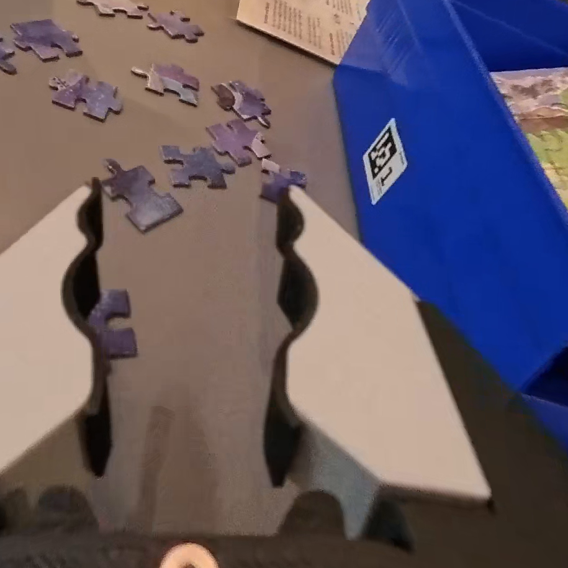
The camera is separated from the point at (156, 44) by 11 inches.
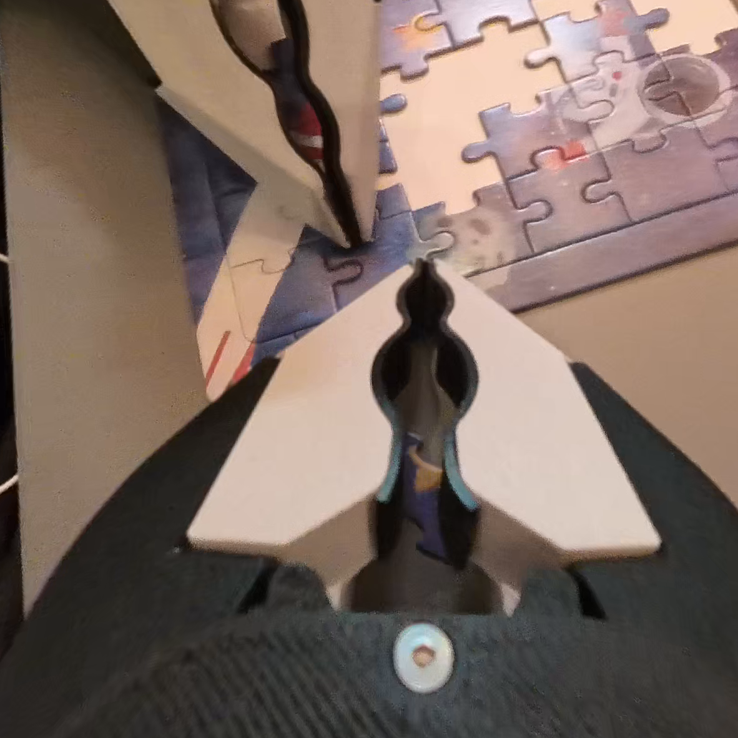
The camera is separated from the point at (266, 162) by 5 inches.
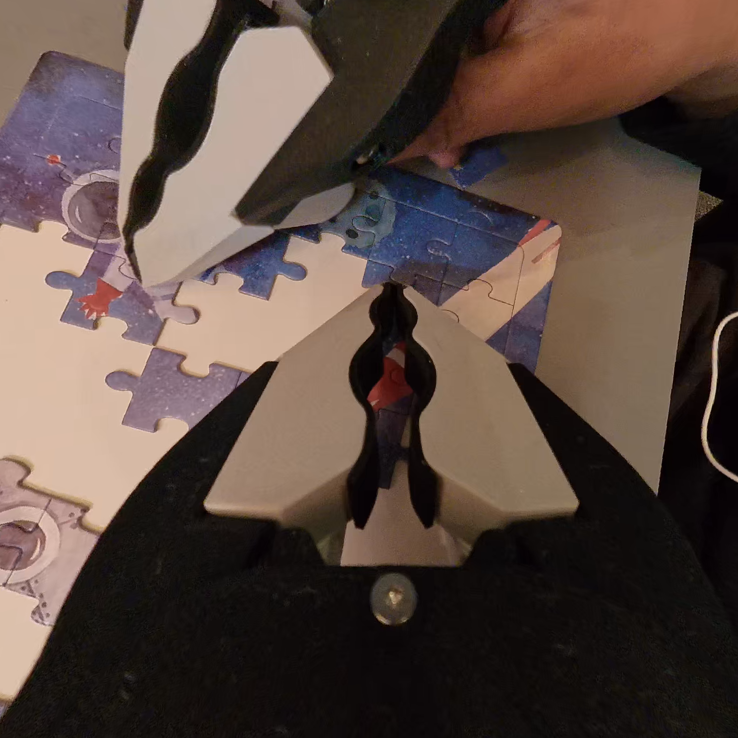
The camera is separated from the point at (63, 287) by 6 inches.
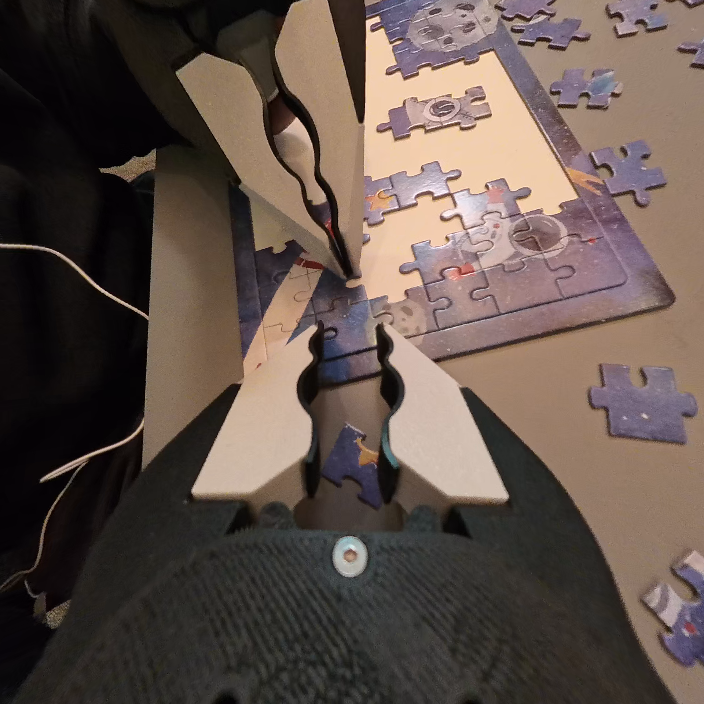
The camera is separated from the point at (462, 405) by 3 inches.
